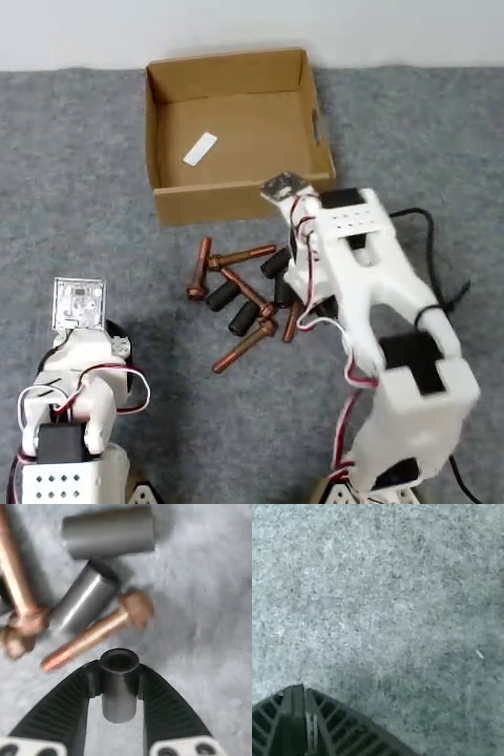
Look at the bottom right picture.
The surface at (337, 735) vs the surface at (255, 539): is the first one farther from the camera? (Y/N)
N

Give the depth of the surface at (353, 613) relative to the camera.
183 mm

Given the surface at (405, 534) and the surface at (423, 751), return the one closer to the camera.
The surface at (423, 751)

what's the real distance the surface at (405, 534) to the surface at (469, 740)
87 mm

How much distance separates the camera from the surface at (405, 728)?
168 mm

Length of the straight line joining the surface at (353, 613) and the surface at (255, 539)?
55 mm

